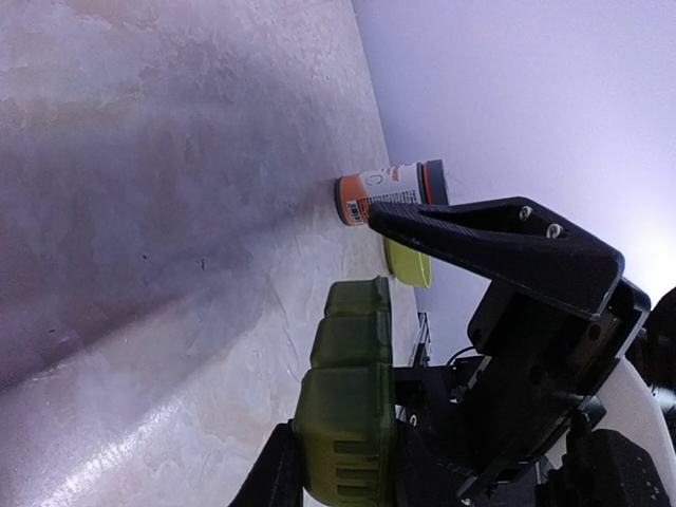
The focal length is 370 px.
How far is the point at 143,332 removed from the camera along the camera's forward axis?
0.438 ft

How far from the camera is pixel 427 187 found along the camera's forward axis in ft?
1.093

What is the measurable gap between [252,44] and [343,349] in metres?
0.243

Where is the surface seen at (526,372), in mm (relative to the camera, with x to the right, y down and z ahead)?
(72, 46, 127)

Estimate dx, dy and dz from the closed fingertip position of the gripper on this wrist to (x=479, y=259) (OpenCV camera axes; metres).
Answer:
(0.043, -0.049, 0.018)

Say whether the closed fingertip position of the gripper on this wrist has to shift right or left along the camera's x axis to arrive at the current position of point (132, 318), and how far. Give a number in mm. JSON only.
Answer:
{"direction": "left", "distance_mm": 82}

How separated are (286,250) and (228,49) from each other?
0.145 meters

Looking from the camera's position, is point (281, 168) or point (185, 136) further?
point (281, 168)

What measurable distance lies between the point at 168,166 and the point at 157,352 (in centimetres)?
8.4

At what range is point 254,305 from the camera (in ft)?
0.697

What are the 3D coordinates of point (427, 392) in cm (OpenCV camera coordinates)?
(4.0, 6.2, 15.8)

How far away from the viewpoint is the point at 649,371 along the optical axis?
122mm

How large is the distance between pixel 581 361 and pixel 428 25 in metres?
0.735

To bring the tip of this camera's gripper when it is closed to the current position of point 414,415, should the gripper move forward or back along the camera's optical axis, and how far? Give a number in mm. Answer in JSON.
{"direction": "forward", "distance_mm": 63}

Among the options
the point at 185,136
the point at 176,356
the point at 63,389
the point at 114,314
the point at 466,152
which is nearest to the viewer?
the point at 63,389

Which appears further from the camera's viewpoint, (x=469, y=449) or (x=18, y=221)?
(x=469, y=449)

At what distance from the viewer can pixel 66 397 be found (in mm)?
95

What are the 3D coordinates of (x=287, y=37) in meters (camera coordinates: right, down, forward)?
(-0.048, -0.203, 0.307)

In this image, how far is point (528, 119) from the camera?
2.084ft

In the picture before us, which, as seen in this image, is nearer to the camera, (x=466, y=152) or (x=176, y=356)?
(x=176, y=356)

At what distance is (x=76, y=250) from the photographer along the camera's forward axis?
0.109 metres

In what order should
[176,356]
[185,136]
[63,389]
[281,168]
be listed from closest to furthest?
1. [63,389]
2. [176,356]
3. [185,136]
4. [281,168]

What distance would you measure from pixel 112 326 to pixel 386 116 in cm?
70.0

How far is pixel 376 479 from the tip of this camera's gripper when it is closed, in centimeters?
2.9

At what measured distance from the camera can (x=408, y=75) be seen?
685 millimetres

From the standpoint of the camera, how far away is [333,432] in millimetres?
77
